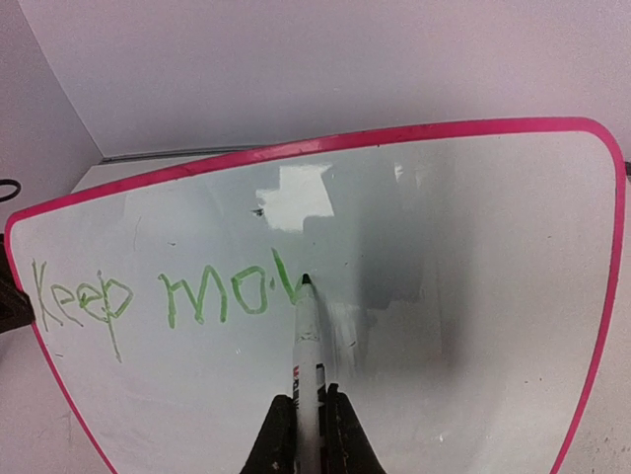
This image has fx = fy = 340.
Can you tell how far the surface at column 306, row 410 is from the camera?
8.4 cm

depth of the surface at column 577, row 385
14.2 cm

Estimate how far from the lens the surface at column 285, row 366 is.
15.5 cm

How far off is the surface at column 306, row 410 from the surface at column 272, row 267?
6.9 cm

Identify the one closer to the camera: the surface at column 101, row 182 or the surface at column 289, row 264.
the surface at column 289, row 264

